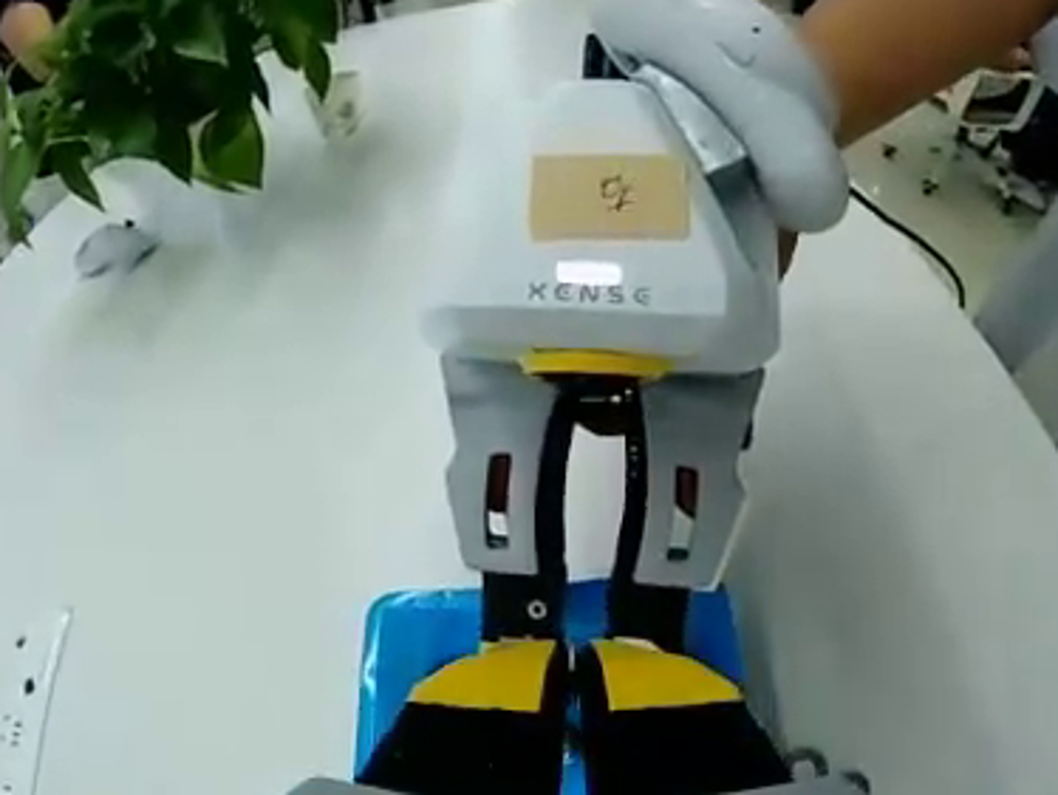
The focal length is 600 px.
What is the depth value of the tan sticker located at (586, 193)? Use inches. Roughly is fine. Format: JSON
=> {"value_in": 4}
